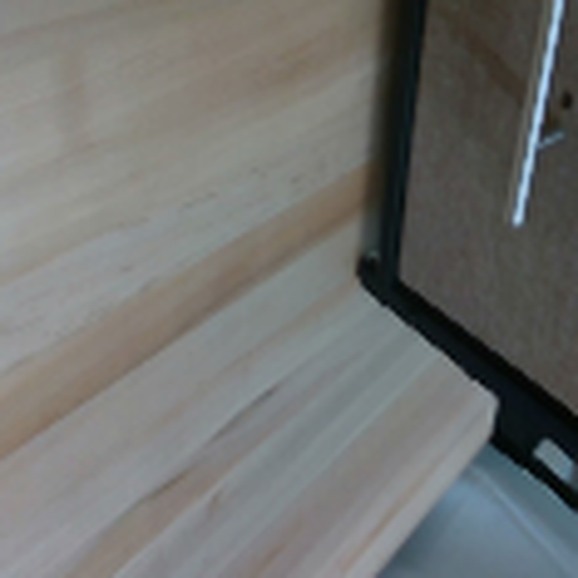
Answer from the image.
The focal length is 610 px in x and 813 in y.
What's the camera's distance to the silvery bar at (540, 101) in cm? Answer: Maybe 32.4 centimeters.
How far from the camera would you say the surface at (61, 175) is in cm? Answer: Around 29.4 centimeters.
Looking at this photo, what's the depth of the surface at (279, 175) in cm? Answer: Roughly 39.3 centimeters from the viewpoint.
